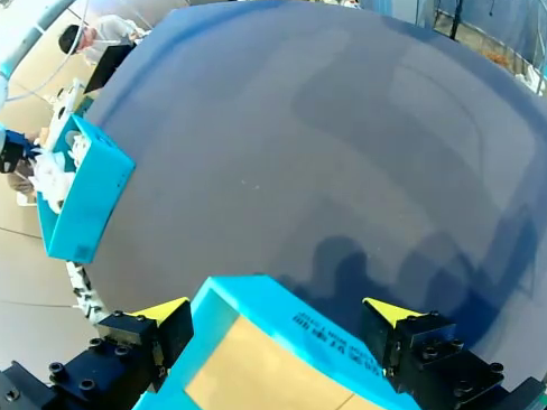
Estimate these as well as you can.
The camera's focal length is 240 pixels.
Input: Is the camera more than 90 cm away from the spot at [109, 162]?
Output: no
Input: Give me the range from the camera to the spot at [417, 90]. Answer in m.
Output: 0.331 m
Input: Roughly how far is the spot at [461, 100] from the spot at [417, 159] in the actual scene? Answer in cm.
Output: 17.6 cm
